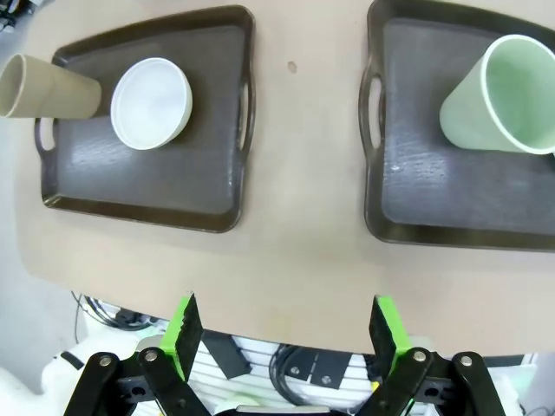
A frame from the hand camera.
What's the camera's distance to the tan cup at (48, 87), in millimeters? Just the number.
282
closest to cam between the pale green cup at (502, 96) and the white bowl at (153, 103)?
pale green cup
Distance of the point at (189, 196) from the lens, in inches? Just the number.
15.8
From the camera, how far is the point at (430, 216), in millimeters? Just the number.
337
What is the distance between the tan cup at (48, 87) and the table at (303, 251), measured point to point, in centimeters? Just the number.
37.8
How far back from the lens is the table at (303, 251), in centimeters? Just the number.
38.3
